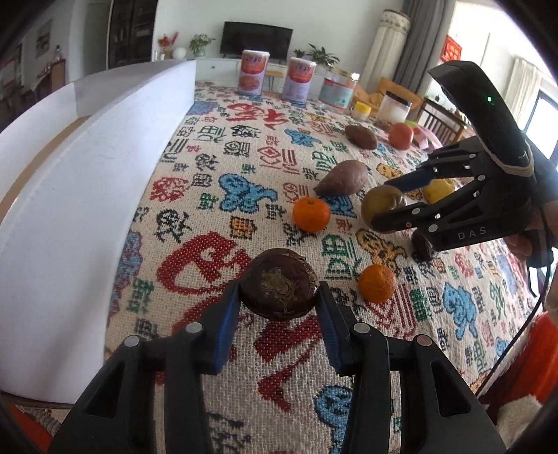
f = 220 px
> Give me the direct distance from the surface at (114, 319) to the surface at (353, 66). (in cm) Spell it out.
Three hundred twenty-five centimetres.
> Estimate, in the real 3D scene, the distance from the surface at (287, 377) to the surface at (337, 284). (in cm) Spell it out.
Eight centimetres.
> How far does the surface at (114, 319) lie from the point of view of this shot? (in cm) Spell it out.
Eleven centimetres.
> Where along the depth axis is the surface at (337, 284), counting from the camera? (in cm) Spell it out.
Sixteen centimetres.
